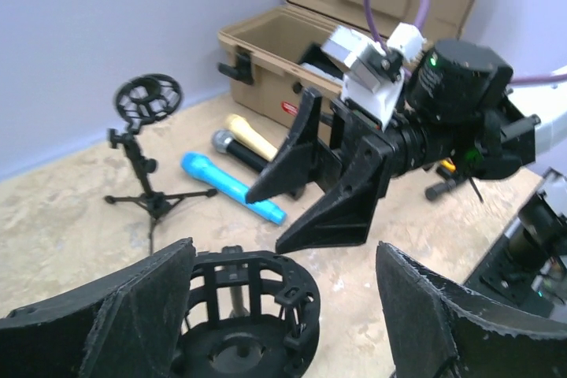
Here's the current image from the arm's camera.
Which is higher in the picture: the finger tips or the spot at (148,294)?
In the picture, the finger tips appear higher than the spot at (148,294).
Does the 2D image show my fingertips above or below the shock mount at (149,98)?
In the 2D image, the fingertips are below the shock mount at (149,98).
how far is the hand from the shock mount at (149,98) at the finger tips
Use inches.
About 17.0 in from the shock mount at (149,98).
